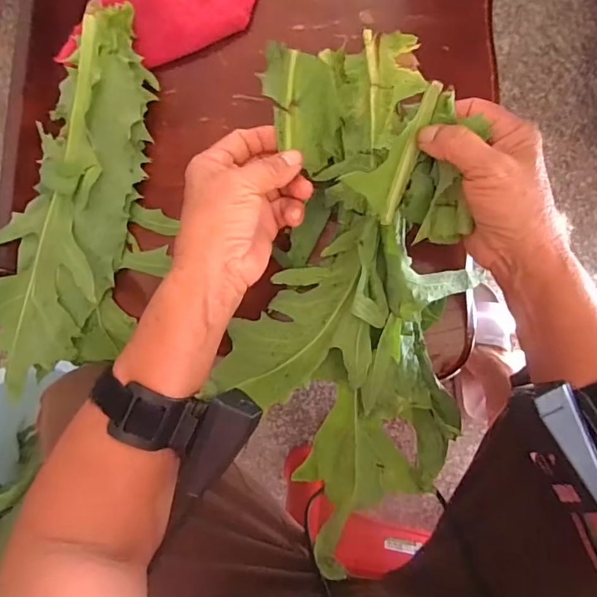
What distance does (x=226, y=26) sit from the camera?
401 millimetres

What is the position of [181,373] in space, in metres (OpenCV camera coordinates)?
(-0.075, 0.048, 0.296)

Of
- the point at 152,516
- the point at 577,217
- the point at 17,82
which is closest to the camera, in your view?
the point at 152,516

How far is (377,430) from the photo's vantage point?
0.388m

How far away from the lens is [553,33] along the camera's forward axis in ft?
2.574

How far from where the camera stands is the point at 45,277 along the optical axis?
0.398 m

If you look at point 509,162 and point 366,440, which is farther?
point 366,440

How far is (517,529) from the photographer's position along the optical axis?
0.352m

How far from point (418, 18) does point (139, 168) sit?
268 mm

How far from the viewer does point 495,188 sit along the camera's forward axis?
10.47 inches

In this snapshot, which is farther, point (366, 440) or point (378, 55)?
point (366, 440)

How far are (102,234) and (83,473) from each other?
0.665 feet

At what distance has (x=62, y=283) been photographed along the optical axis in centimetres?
40.1

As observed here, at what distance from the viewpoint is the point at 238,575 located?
356mm

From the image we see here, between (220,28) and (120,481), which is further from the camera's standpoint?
(220,28)

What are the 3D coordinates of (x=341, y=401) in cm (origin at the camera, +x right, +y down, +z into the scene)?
(3.6, 8.7, 39.0)

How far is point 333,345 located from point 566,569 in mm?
218

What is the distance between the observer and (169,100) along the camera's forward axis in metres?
0.407

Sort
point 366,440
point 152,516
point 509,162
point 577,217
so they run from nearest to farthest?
point 509,162 < point 152,516 < point 366,440 < point 577,217

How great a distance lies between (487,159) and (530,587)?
0.304m

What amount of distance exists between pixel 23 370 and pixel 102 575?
0.210m

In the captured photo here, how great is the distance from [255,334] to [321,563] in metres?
0.195

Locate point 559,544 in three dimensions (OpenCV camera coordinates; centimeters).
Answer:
(18.1, 17.1, 31.9)
